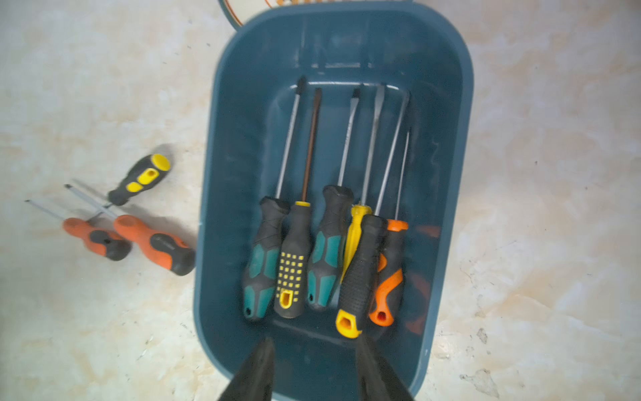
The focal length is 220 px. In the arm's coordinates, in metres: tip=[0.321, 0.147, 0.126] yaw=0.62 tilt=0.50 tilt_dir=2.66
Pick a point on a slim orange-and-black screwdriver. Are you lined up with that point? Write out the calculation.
Slim orange-and-black screwdriver: at (165, 249)
Spot straight below the gripper: (342, 280)
Gap right in the image ≈ -0.176 m
Gap up in the image ≈ 0.012 m
Image right, in the arm's axes = (cos(yaw), sin(yaw)) = (cos(0.62), sin(0.62)) = (0.814, 0.581)
Image up, in the arm's axes = (-sin(yaw), cos(yaw)) = (-0.581, 0.814)
Move = gap right · image right + gap up · image up = -0.176 · (0.814, 0.581) + 0.012 · (-0.581, 0.814) = (-0.150, -0.092) m
New position = tip + move = (0.321, 0.147) + (-0.150, -0.092) = (0.171, 0.055) m
Distance to move = √((-0.150)² + (-0.092)²) = 0.176 m
Lined up (within 0.02 m)? 0.176 ≥ 0.02, so no
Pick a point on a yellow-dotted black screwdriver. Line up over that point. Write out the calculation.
Yellow-dotted black screwdriver: at (297, 244)
Spot straight below the gripper: (342, 280)
Gap right in the image ≈ -0.040 m
Gap up in the image ≈ 0.023 m
Image right, in the arm's axes = (cos(yaw), sin(yaw)) = (cos(0.62), sin(0.62)) = (0.814, 0.581)
Image up, in the arm's axes = (-sin(yaw), cos(yaw)) = (-0.581, 0.814)
Move = gap right · image right + gap up · image up = -0.040 · (0.814, 0.581) + 0.023 · (-0.581, 0.814) = (-0.046, -0.005) m
New position = tip + move = (0.321, 0.147) + (-0.046, -0.005) = (0.275, 0.142) m
Distance to move = √((-0.046)² + (-0.005)²) = 0.046 m
Lined up to begin with (within 0.02 m)? 0.046 ≥ 0.02, so no
